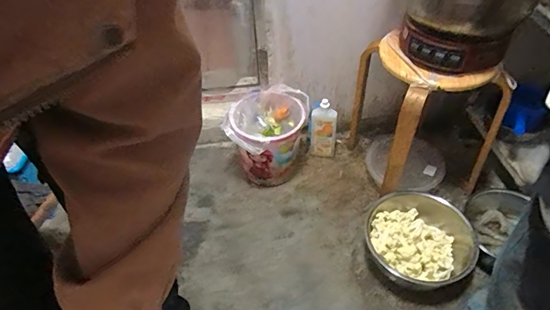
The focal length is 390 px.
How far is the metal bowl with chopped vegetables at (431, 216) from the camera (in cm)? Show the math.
Edges: (365, 239), (477, 239)
Real size ≈ 29.2 cm
Size in the image = 477 − 365 = 112 px
Depth = focal length × real size / size in the image = 390 × 29.2 / 112 = 101.7 cm
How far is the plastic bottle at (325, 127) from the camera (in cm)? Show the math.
Edges: (325, 98), (321, 156)
Real size ≈ 18.3 cm
Size in the image = √((325 − 321)² + (156 − 98)²) = 58 px
Depth = focal length × real size / size in the image = 390 × 18.3 / 58 = 123.1 cm
